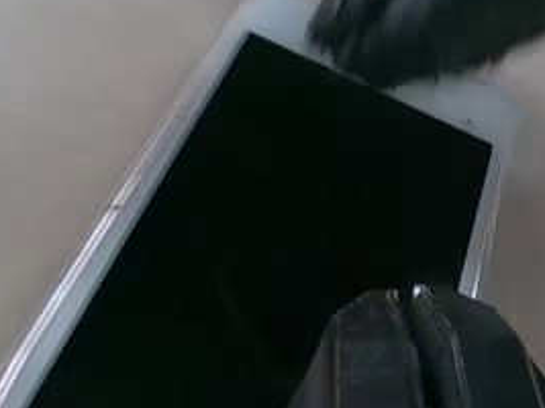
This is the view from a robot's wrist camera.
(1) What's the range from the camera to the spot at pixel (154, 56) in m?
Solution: Roughly 0.150 metres
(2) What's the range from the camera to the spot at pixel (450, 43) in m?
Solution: Roughly 0.131 metres
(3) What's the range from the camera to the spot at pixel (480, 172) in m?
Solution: Roughly 0.148 metres
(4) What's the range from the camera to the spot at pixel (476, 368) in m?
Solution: Roughly 0.068 metres
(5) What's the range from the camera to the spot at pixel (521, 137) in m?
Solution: Roughly 0.164 metres
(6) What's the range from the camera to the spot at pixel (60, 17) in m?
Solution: Roughly 0.151 metres
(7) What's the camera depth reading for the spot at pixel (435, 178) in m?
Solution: Roughly 0.142 metres
